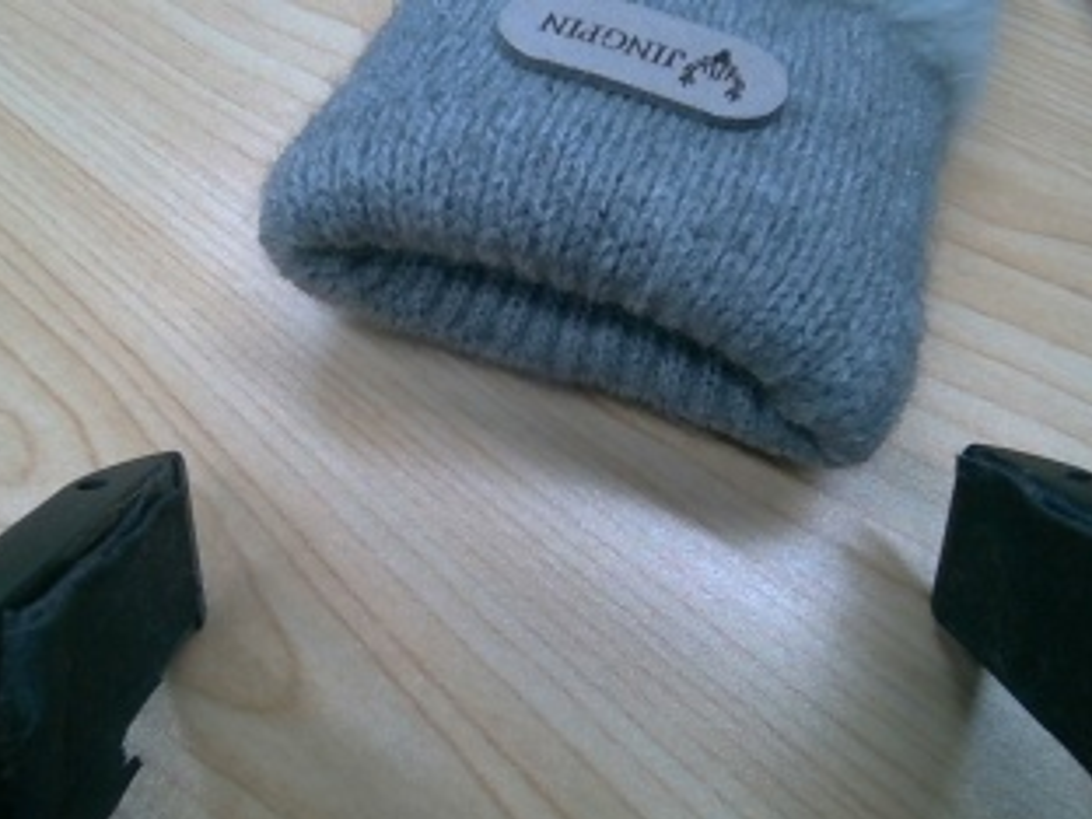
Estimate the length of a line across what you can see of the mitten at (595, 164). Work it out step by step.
Real span ≈ 7.4 cm
Edges: (327, 104), (925, 238)
Span in the image = sqrt((925 - 327)^2 + (238 - 104)^2) = 613 px
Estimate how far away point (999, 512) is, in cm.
7.5
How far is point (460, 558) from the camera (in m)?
0.100
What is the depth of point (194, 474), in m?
0.105
